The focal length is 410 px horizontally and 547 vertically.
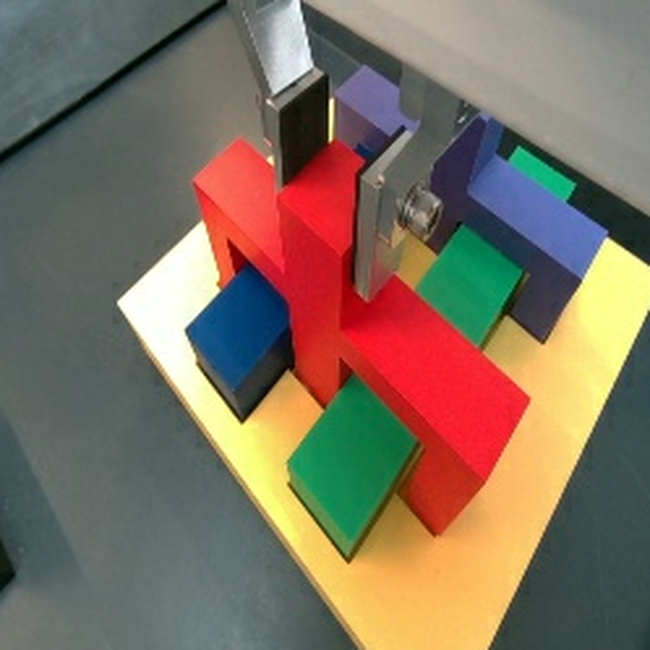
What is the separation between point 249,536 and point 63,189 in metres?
0.28

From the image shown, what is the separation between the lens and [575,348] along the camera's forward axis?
0.22 meters

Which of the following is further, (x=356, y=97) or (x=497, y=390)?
(x=356, y=97)

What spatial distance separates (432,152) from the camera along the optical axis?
10.9 cm

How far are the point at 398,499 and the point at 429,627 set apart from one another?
41mm

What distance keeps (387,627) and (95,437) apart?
201 mm

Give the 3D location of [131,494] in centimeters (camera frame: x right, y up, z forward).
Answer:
(-11.9, -7.9, 24.6)

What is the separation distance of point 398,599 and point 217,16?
1.523 feet

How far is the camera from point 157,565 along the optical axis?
231 mm

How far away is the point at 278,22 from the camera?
123 mm

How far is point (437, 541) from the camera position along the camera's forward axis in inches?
7.29

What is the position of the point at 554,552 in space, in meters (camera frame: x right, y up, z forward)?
(0.131, -0.097, 0.234)

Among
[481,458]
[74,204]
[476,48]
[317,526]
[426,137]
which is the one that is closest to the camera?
[476,48]

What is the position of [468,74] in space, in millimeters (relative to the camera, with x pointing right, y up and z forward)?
(25, 33, 71)

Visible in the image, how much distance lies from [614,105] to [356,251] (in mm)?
83

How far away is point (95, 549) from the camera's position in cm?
23.4

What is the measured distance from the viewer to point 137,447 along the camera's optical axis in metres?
0.26

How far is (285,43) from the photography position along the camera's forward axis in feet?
0.41

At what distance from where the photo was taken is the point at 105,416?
26.6cm

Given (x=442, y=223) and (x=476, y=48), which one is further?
(x=442, y=223)

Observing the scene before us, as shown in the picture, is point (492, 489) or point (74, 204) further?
point (74, 204)

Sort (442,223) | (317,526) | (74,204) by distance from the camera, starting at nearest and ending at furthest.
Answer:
(317,526), (442,223), (74,204)

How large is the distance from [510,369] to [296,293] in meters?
0.12
